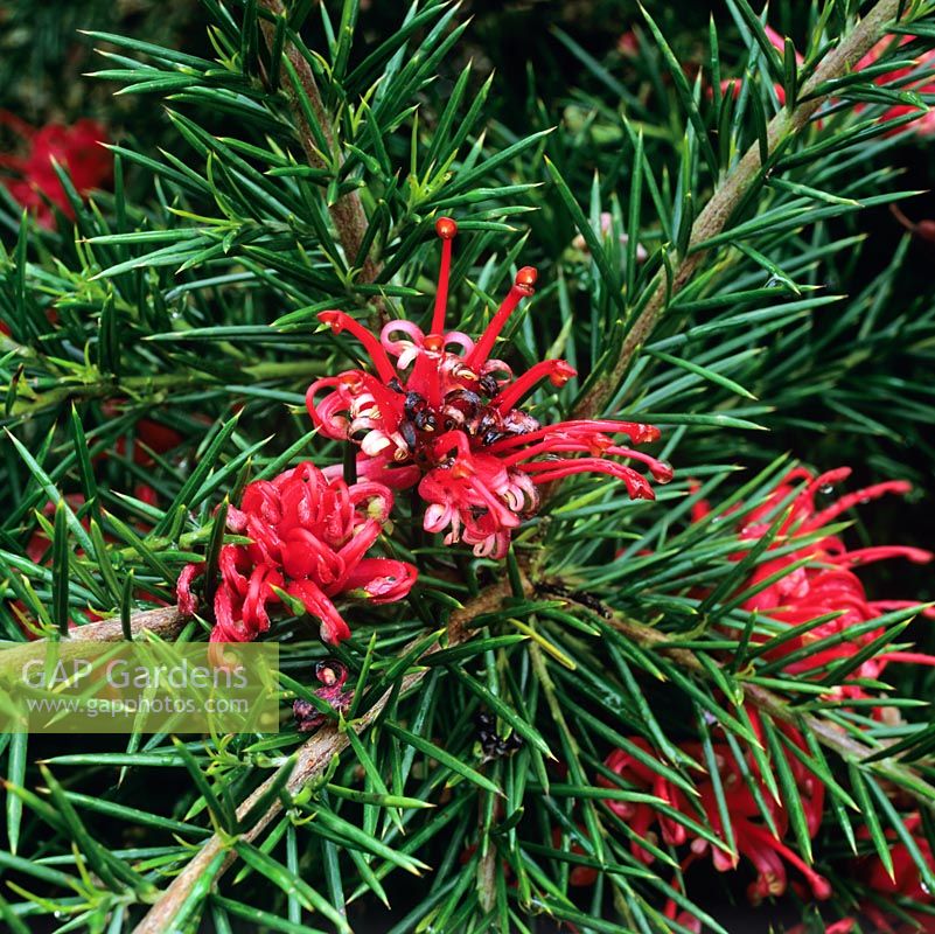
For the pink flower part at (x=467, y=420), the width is 4 cm.
